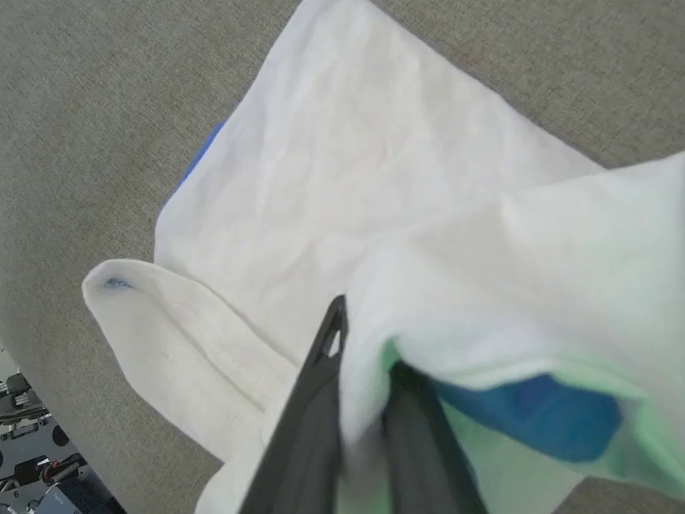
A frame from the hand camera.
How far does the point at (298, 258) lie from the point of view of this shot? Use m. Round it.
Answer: 0.16
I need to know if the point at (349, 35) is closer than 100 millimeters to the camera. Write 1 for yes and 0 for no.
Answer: 0
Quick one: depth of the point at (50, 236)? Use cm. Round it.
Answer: 22
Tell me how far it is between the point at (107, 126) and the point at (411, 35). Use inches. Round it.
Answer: 6
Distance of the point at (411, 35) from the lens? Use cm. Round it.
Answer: 17
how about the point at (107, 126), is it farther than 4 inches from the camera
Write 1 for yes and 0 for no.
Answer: 1
